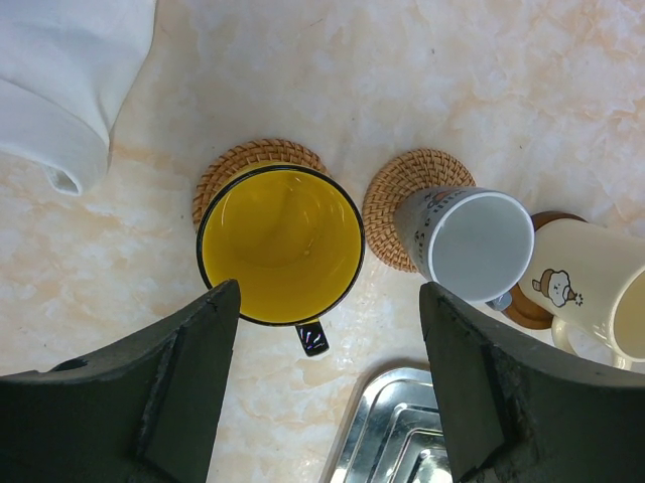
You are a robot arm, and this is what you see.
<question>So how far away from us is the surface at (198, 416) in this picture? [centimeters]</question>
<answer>About 10.4 cm from the camera.</answer>
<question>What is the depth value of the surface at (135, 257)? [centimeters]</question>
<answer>Maybe 28.1 cm.</answer>
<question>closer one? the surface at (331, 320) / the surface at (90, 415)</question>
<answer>I'd say the surface at (90, 415).</answer>
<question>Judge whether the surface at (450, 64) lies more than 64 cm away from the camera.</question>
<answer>No</answer>
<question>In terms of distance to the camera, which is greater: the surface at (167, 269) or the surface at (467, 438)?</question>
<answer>The surface at (167, 269) is deeper.</answer>
